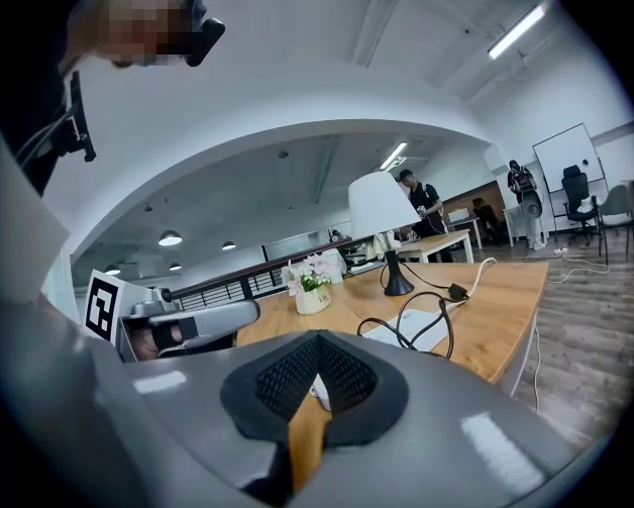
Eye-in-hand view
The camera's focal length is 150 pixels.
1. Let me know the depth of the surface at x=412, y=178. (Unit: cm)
Approximately 165.3 cm.
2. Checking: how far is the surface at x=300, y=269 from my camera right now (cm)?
About 49.3 cm from the camera.
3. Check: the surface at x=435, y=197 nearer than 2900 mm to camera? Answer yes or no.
yes
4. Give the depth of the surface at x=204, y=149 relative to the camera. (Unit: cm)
That's 104.8 cm.
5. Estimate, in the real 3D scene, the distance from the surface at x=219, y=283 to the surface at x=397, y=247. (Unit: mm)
Straight line: 1423 mm.
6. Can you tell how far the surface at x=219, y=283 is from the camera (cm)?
I'd estimate 105.8 cm.
